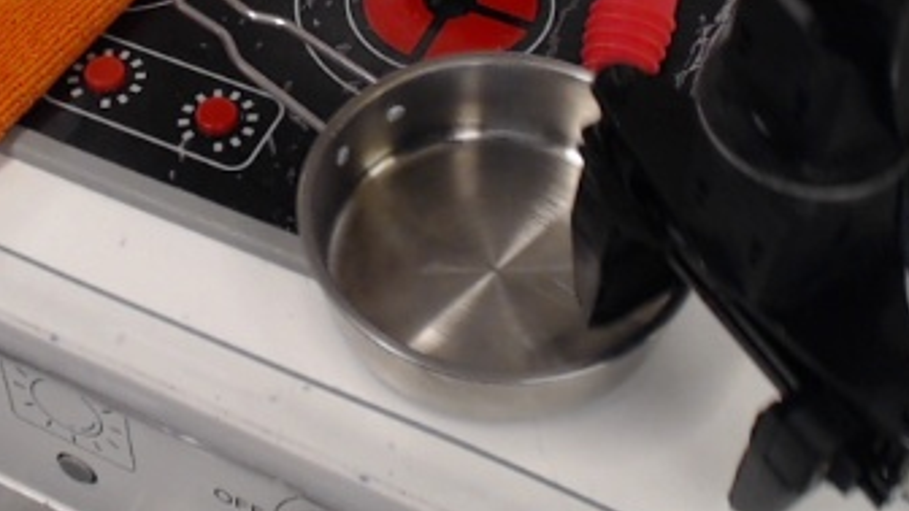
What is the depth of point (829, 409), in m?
0.324
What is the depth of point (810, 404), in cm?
32.6
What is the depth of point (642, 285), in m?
0.391
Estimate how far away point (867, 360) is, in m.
0.316
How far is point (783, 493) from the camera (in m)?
0.339
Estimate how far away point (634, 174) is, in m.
0.361
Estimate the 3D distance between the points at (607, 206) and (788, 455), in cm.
6.4
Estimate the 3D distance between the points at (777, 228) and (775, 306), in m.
0.026
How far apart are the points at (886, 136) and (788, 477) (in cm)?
8.3
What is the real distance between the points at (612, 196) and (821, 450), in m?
0.069
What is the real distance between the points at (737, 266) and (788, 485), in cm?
4.9
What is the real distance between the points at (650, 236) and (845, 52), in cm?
11.7
